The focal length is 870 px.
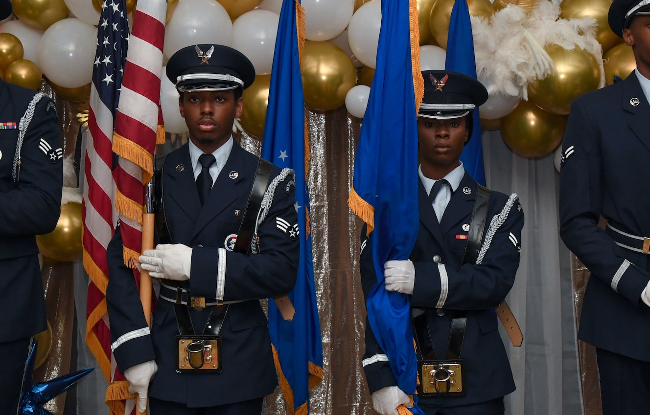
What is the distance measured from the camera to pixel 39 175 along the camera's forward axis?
2.55 meters

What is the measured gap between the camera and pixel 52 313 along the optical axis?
4.01 meters

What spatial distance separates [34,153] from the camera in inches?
101

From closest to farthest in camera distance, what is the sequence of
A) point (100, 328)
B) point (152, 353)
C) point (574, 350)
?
point (152, 353)
point (100, 328)
point (574, 350)

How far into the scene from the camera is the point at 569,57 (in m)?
3.55

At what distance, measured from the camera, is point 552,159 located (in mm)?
4218

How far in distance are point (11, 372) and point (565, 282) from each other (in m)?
2.72

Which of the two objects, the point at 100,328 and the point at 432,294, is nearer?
the point at 432,294

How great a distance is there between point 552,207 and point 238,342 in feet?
7.28

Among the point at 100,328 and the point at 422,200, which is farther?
the point at 100,328

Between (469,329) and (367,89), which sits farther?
(367,89)

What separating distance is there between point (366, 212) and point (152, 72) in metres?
0.84

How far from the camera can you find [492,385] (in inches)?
100

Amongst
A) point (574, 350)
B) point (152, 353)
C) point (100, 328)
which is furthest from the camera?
point (574, 350)

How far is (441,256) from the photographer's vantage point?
2638 millimetres

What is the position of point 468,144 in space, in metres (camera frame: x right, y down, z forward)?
(0.57, -0.25, 3.45)

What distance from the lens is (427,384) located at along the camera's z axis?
253cm

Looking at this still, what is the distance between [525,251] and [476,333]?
1.66 m

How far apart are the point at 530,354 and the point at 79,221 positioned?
7.25 feet

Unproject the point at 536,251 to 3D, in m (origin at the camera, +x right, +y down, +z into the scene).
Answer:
(1.02, 0.21, 4.22)

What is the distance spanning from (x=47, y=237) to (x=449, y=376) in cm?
185

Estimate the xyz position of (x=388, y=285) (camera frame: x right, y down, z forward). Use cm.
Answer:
(18, 22, 250)

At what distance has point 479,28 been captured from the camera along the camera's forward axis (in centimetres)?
362
